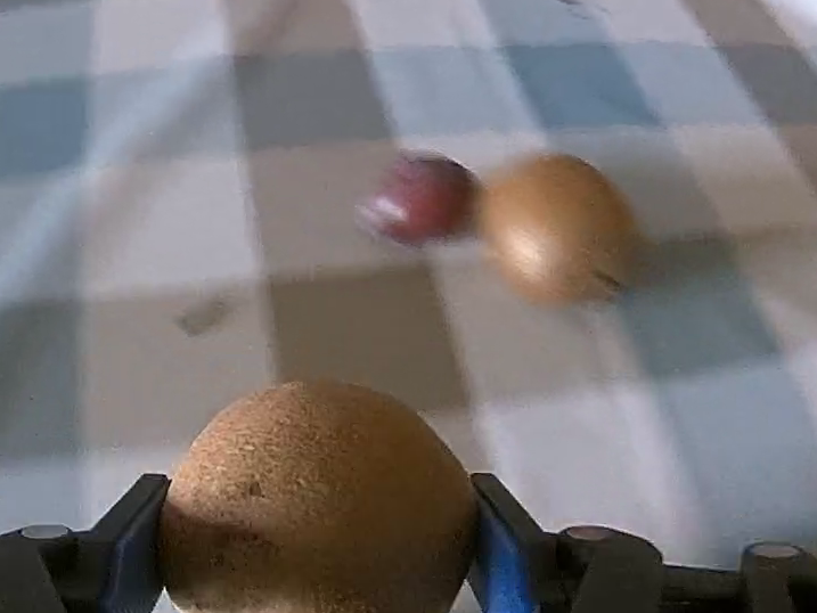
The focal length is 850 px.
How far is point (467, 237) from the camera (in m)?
0.321
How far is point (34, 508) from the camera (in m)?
0.248
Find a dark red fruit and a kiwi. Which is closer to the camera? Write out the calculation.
Dark red fruit: pixel (421, 203), depth ≈ 29.7 cm
Kiwi: pixel (319, 516), depth ≈ 12.0 cm
Compare the depths: 12.0 < 29.7
Answer: kiwi
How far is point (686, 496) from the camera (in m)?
0.258
